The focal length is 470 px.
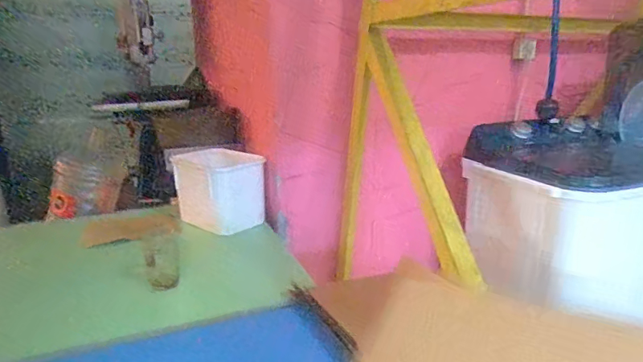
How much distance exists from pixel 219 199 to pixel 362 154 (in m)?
0.426

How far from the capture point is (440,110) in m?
1.521

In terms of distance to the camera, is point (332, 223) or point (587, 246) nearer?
point (587, 246)

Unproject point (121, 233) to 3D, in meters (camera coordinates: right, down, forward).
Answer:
(-0.571, 0.151, 1.343)

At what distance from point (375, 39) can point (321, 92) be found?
253 millimetres

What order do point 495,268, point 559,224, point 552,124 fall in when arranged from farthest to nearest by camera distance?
point 552,124, point 495,268, point 559,224

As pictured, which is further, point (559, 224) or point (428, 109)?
point (428, 109)

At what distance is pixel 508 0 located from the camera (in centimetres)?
144.2

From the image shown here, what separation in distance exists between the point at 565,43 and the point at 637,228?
0.667 meters

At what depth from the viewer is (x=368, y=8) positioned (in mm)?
1176

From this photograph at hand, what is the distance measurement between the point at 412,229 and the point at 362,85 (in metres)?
0.486

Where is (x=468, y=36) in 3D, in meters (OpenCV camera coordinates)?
(0.456, -0.448, 1.459)

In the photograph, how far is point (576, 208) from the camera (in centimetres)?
114.0

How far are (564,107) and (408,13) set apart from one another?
1.971 ft

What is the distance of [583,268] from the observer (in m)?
1.181

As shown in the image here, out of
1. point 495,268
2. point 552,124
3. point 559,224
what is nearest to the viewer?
point 559,224

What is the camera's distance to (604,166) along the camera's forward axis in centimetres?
140.8

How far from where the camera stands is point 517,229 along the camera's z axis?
1.258m

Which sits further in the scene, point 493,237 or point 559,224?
point 493,237

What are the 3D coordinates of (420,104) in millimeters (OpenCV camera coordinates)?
(318, -243, 1504)

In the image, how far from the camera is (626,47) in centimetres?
151.2

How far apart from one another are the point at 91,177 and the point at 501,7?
1563mm

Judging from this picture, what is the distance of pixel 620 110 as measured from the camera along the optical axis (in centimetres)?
149.5
